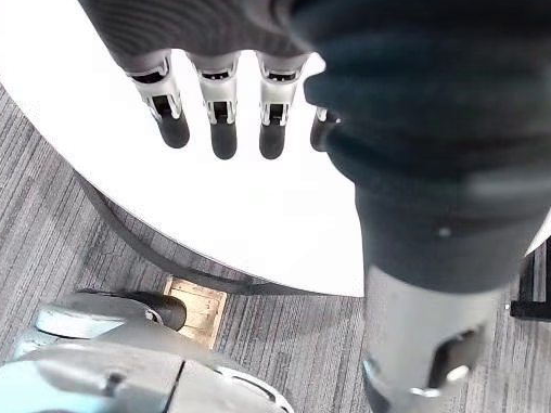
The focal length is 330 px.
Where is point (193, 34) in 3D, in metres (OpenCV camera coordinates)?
(-0.022, -0.046, 0.091)

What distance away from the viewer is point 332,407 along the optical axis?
2.014ft

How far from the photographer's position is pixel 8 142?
600mm

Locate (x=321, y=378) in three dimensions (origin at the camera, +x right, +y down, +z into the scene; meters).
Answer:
(0.090, 0.337, 0.623)

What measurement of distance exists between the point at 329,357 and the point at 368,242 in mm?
635

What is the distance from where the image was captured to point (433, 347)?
8.7 cm

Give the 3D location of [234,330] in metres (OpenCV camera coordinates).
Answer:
(-0.078, 0.236, 0.605)

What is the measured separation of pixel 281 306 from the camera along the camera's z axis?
0.64m

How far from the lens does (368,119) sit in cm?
6.3

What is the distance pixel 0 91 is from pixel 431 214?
2.671ft

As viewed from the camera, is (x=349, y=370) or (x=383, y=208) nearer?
(x=383, y=208)

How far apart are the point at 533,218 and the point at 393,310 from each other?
1.46 inches

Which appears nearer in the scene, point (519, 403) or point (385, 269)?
point (385, 269)

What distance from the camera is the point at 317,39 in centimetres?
6.4

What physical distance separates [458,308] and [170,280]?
59.6 cm

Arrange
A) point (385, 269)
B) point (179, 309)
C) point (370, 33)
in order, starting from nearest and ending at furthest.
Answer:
point (370, 33) < point (385, 269) < point (179, 309)

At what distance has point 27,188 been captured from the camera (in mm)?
588

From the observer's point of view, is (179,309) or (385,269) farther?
(179,309)

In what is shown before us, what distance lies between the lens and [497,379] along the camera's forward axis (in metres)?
0.71

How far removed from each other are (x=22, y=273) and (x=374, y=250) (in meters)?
0.67

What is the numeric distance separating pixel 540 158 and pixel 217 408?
184 mm

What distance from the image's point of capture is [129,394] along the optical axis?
0.15 m

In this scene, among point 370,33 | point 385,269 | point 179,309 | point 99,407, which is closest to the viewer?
point 370,33
